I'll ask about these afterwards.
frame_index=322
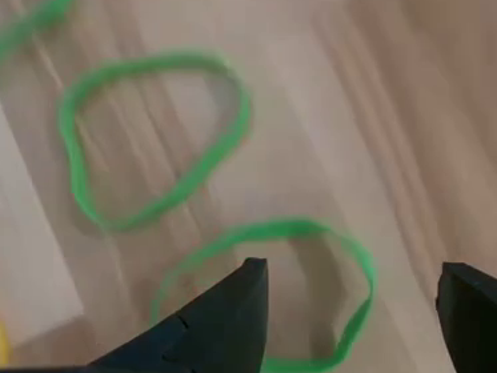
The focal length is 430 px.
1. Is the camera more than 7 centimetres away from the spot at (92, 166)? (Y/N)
Y
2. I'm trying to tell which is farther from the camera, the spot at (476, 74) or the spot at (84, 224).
the spot at (84, 224)
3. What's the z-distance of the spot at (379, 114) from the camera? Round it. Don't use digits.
thirteen centimetres
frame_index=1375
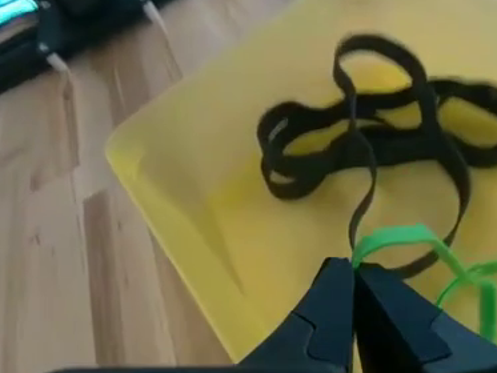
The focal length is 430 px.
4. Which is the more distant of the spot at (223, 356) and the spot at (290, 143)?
the spot at (290, 143)
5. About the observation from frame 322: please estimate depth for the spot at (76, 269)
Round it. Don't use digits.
fourteen centimetres
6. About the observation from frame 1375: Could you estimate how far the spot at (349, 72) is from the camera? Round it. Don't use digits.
twenty-seven centimetres
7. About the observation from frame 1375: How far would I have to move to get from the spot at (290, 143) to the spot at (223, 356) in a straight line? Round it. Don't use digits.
thirteen centimetres
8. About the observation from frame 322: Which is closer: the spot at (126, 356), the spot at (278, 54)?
the spot at (126, 356)
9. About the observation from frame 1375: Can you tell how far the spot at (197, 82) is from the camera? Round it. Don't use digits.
twenty-four centimetres
